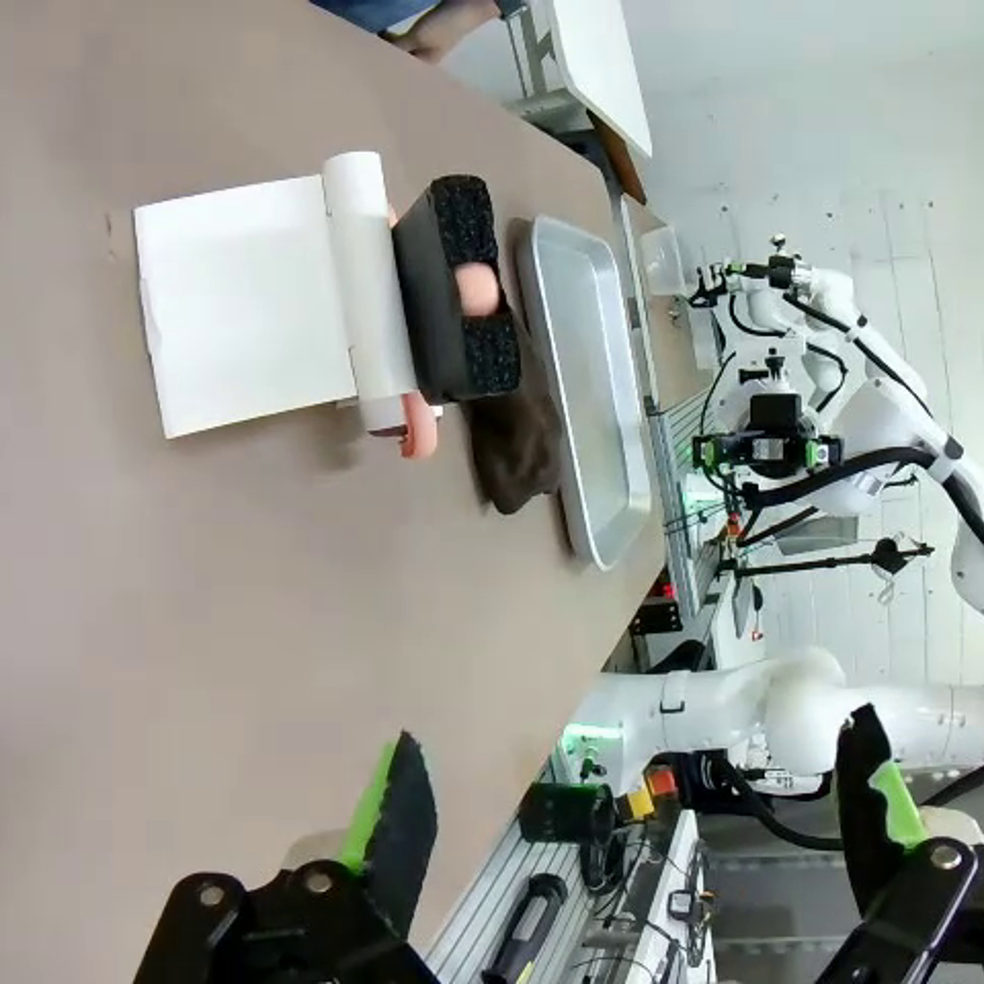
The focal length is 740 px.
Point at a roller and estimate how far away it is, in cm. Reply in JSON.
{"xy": [361, 290], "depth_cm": 29.5}
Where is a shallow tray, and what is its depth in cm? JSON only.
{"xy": [593, 349], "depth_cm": 88.8}
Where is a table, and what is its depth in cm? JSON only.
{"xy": [101, 616], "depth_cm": 24.2}
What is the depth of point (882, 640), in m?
3.674
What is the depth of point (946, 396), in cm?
340.2
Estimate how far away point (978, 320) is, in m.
3.231
